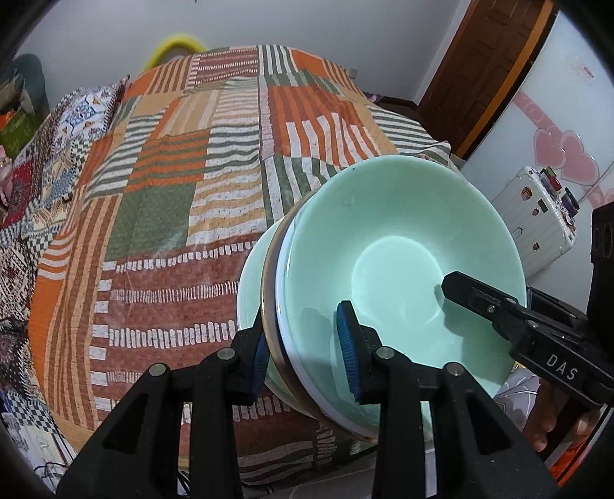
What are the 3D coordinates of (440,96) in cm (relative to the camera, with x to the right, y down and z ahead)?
(121.8, -139.8, 158.3)

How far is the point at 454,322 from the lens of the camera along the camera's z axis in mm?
136

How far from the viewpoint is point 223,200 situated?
237 millimetres

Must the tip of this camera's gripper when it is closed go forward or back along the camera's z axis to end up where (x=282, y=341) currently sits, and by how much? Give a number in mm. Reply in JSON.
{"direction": "back", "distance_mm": 47}

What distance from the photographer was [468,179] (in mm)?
1164

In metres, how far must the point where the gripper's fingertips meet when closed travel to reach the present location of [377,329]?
0.045

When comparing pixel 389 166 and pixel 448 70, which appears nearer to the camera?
pixel 389 166

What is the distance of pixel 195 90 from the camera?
0.410 m

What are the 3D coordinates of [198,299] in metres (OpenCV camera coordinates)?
(-0.096, 0.045, 0.188)

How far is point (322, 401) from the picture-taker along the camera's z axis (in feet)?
0.240

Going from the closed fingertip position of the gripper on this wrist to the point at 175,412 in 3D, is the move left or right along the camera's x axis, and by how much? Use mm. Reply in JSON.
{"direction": "left", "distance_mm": 44}

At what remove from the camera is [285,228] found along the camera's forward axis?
0.107m

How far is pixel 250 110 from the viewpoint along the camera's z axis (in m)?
0.347

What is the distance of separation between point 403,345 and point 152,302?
0.208 metres

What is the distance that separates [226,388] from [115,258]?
223 mm

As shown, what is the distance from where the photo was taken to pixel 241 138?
0.308 metres

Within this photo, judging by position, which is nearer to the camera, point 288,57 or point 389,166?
point 389,166

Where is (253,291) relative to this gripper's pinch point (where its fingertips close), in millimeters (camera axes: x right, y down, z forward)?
(-38, -4, 33)

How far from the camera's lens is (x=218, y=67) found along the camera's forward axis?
0.488 meters

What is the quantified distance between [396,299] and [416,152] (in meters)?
0.314

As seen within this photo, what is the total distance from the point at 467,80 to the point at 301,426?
7.634 ft

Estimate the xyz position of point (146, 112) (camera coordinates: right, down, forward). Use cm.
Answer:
(-37.1, -31.1, 38.0)

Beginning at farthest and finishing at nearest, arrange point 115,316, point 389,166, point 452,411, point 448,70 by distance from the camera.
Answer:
point 448,70 > point 115,316 > point 389,166 > point 452,411

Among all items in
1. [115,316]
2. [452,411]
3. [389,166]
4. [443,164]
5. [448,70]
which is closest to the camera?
[452,411]

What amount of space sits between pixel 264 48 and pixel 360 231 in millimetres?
744

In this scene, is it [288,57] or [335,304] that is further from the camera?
[288,57]

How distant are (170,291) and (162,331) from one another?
0.123ft
